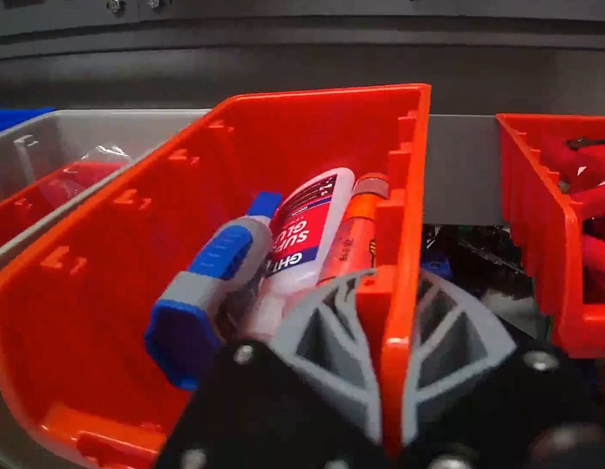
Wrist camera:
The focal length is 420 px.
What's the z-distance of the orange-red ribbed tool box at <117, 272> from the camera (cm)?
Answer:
roughly 13.9 cm
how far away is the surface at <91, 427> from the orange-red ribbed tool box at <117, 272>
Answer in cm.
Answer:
roughly 4.8 cm
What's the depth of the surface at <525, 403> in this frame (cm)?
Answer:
roughly 6.3 cm
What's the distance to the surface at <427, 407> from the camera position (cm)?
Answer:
roughly 7.0 cm
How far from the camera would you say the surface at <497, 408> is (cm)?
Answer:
roughly 6.4 cm
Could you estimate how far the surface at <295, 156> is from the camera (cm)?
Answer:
roughly 20.4 cm
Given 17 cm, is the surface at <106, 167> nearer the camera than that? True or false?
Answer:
false
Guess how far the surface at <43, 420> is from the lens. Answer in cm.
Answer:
roughly 10.9 cm
